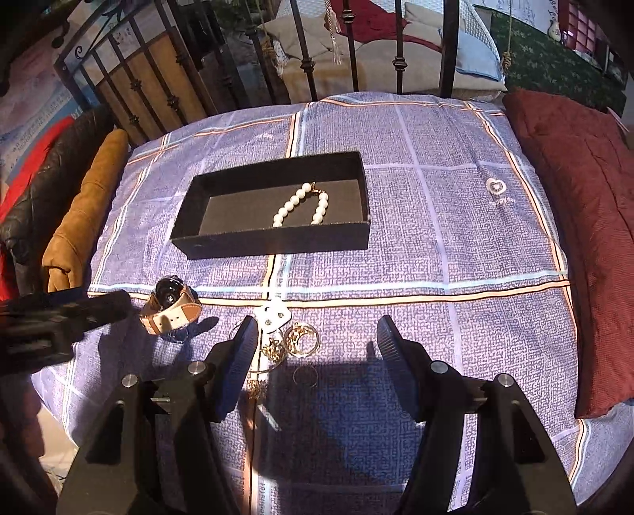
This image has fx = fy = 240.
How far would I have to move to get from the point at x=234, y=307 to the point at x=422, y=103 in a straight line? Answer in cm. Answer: 41.7 cm
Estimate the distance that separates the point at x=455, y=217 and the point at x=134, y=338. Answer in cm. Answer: 37.6 cm
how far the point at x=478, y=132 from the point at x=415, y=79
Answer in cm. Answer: 78.6 cm
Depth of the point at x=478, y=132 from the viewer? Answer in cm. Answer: 27.0 cm
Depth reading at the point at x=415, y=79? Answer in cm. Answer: 77.8 cm
